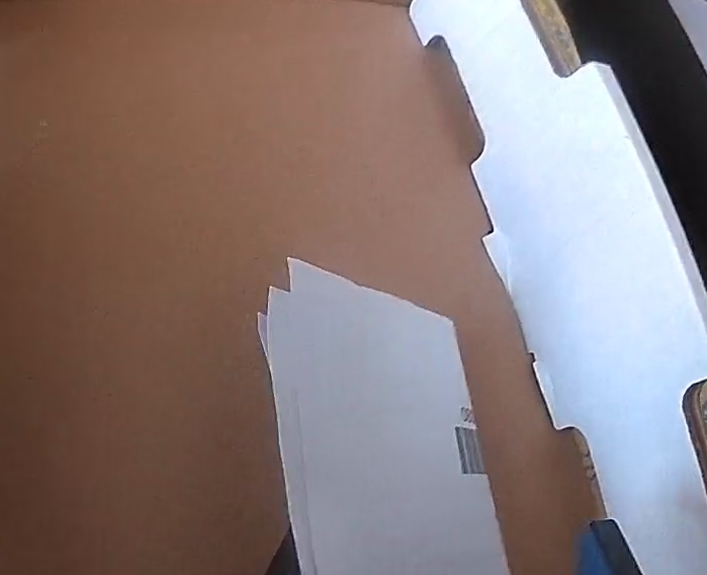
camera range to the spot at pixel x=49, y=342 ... 14 cm
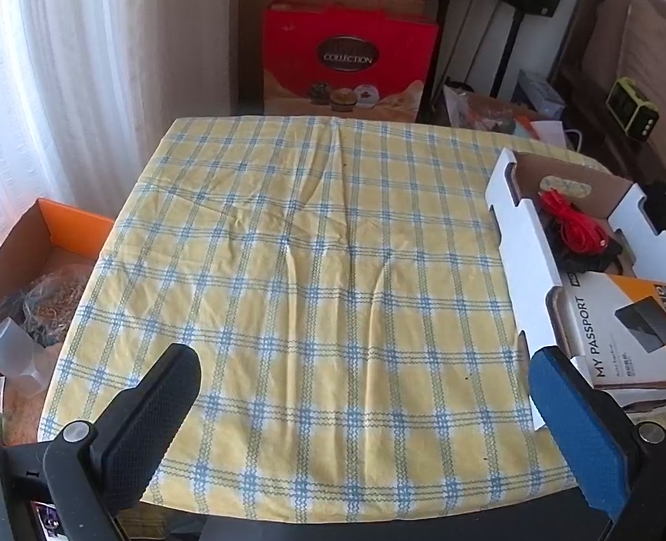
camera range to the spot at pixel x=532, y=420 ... 23 cm
